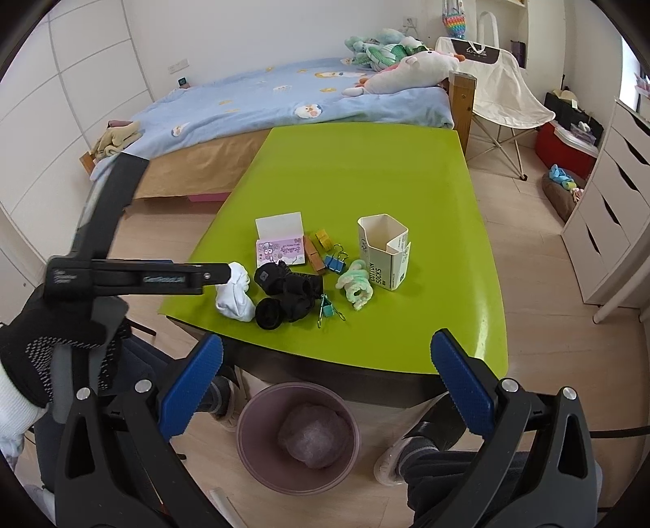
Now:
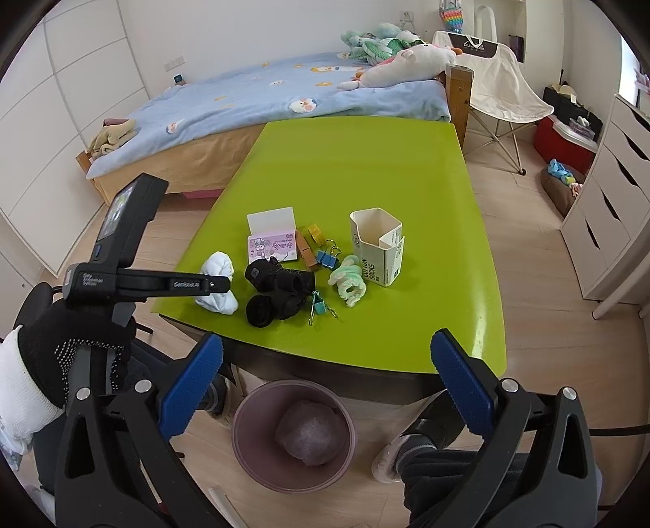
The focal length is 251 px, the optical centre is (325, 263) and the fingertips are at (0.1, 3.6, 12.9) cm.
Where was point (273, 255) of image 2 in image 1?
[281, 259]
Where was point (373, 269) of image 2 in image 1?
[380, 273]
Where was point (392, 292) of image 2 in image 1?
[398, 296]
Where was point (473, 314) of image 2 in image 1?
[476, 319]
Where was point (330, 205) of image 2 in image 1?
[337, 211]
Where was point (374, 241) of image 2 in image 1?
[382, 246]
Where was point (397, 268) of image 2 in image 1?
[403, 273]
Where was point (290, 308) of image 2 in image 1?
[299, 311]
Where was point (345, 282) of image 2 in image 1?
[352, 286]
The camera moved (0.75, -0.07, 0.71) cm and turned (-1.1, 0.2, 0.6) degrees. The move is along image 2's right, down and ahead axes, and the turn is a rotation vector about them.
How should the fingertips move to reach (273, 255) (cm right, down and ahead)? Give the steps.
Match in image 1: (281, 259)
Lens distortion: small
Without the rotation = (281, 259) rotated by (1.1, -0.2, -0.6) degrees = (280, 255)
Shift in x = 280 - 273 = 7 px, too small to triangulate
Depth by eye ≈ 31.2 cm
Right of the camera = (x - centre x) * depth / focal length = (273 - 325) * 31.2 / 251 = -6.5 cm
Down from the camera = (y - centre y) * depth / focal length = (255 - 263) * 31.2 / 251 = -1.0 cm
From the fingertips = (right, down, depth) - fingertips = (-6.5, -1.0, 31.2) - (0.1, 3.6, 12.9) = (-6.6, -4.6, 18.3) cm
Would closing now pinch that exact spot? no
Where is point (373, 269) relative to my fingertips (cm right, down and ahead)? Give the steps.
Match in image 1: (380, 273)
Lens distortion: small
Without the rotation = (380, 273) rotated by (1.1, -0.2, -0.6) degrees = (379, 268)
Shift in x = 379 - 373 = 6 px, too small to triangulate
Depth by eye ≈ 25.8 cm
Right of the camera ≈ 5.1 cm
Down from the camera ≈ 0.6 cm
From the fingertips = (right, down, depth) - fingertips = (5.1, 0.6, 25.8) - (0.1, 3.6, 12.9) = (5.0, -3.0, 12.9) cm
Would closing now pinch that exact spot? no
